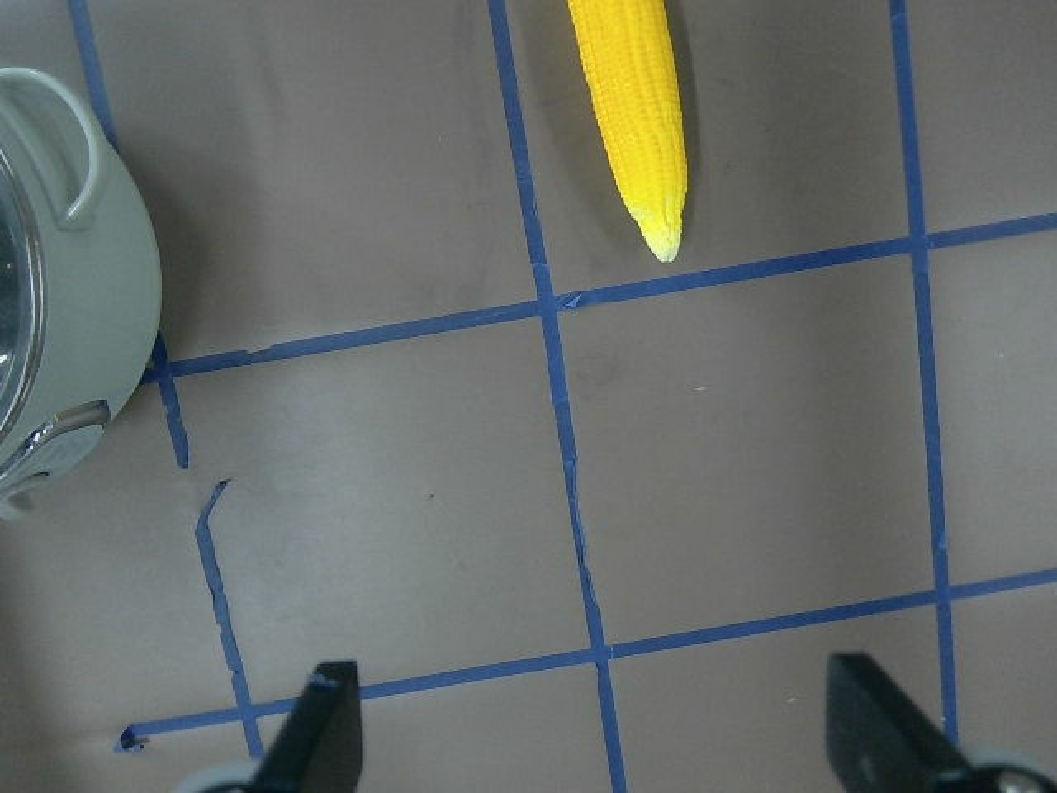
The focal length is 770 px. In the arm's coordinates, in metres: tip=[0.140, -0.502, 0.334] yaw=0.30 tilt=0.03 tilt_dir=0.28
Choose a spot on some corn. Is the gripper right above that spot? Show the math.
Corn: at (621, 33)
Going straight down, the gripper lands at: (539, 434)
Error right in the picture ≈ 0.049 m
Error up in the picture ≈ 0.226 m
Picture right, in the arm's axes = (cos(yaw), sin(yaw)) = (cos(0.30), sin(0.30)) = (0.955, 0.296)
Picture up, in the arm's axes = (-sin(yaw), cos(yaw)) = (-0.296, 0.955)
Move = error right × picture right + error up × picture up = 0.049 × (0.955, 0.296) + 0.226 × (-0.296, 0.955) = (-0.020, 0.230) m
Target = tip + move = (0.140, -0.502) + (-0.020, 0.230) = (0.120, -0.272) m
Length of the move = √((-0.020)² + 0.230²) = 0.231 m
Lined up (within 0.02 m)? 0.231 ≥ 0.02, so no
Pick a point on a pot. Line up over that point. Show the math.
Pot: at (78, 251)
Going straight down, the gripper lands at: (539, 434)
Error right in the picture ≈ -0.220 m
Error up in the picture ≈ 0.112 m
Picture right, in the arm's axes = (cos(yaw), sin(yaw)) = (cos(0.30), sin(0.30)) = (0.955, 0.296)
Picture up, in the arm's axes = (-sin(yaw), cos(yaw)) = (-0.296, 0.955)
Move = error right × picture right + error up × picture up = -0.220 × (0.955, 0.296) + 0.112 × (-0.296, 0.955) = (-0.243, 0.042) m
Target = tip + move = (0.140, -0.502) + (-0.243, 0.042) = (-0.103, -0.460) m
Length of the move = √((-0.243)² + 0.042²) = 0.247 m
Lined up already (within 0.02 m)? 0.247 ≥ 0.02, so no
